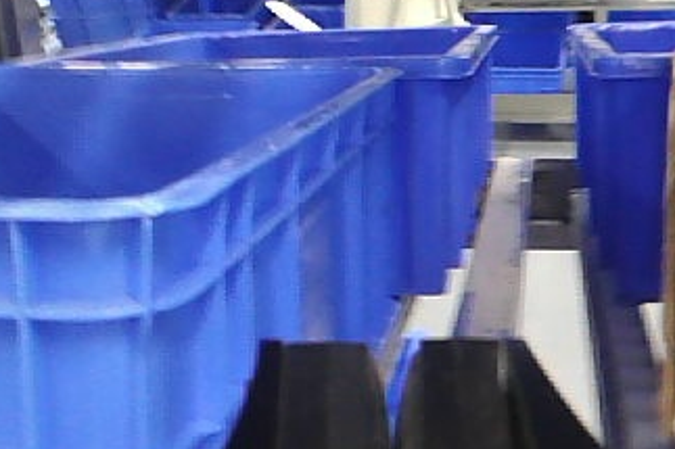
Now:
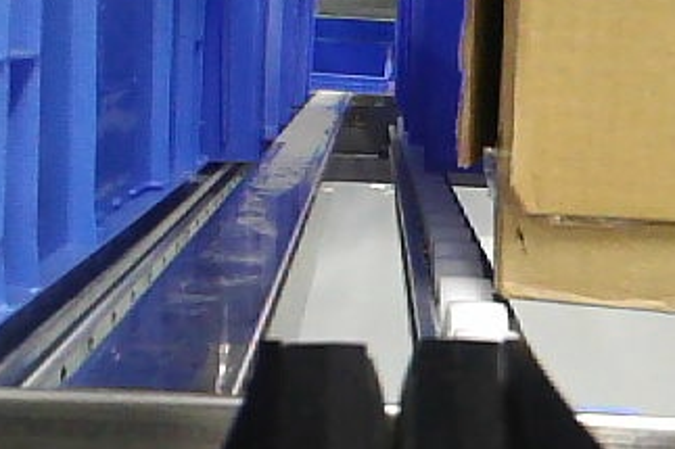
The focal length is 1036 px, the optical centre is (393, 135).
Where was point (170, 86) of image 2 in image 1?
[361, 271]
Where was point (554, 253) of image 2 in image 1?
out of view
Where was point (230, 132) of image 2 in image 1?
[418, 269]
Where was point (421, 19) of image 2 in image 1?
[604, 145]
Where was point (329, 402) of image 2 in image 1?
on the gripper
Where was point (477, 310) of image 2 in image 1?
out of view
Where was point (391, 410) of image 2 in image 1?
on the gripper
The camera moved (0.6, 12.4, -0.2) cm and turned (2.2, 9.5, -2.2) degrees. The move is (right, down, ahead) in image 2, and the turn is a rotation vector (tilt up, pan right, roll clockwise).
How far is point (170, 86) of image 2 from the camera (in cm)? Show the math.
Match in image 1: (361, 271)
Lens distortion: small
Without the rotation = (361, 271) rotated by (-2.2, -9.5, 2.2) degrees = (180, 310)
Parallax in y = 310 - 86 = 224 px
Pixels from centre = 310 - 135 = 175 px
Depth = (focal length * move down - pixels from centre * move ahead) / parallax = (1036 * 12.4 - 175 * (-0.2)) / 224 = (12846.4 - (-35)) / 224 = 12881.4 / 224 = 57.5 cm
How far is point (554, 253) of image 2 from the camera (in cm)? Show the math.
Match in image 1: out of view, so can't triangulate
Depth by eye ≈ 40.4 cm
